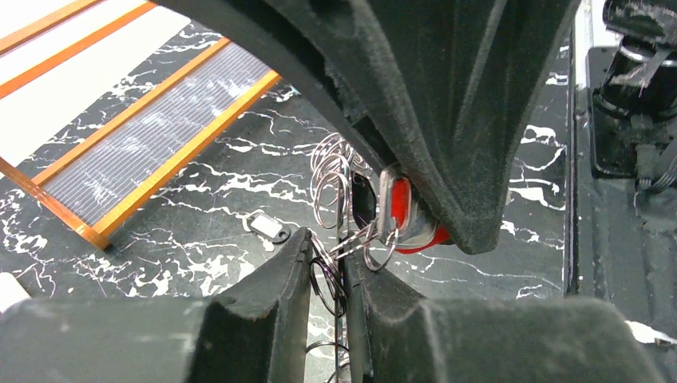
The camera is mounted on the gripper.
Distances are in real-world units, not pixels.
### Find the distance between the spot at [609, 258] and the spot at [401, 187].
Measured in 3D, the distance from the spot at [609, 258] to the spot at [401, 187] is 251 mm.

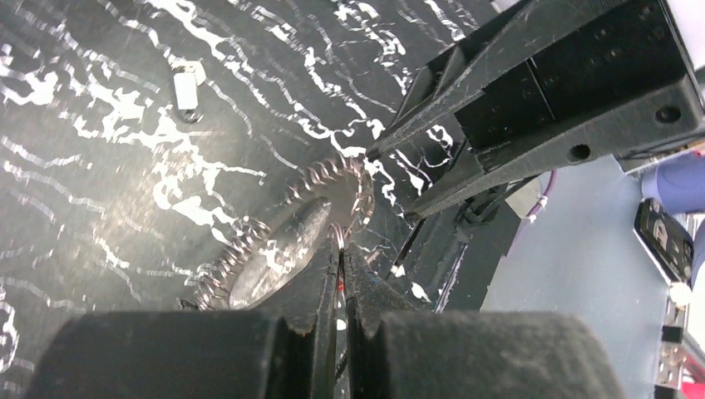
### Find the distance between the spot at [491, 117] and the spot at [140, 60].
Measured in 3D, the distance from the spot at [491, 117] to the spot at [140, 60] is 276 mm.

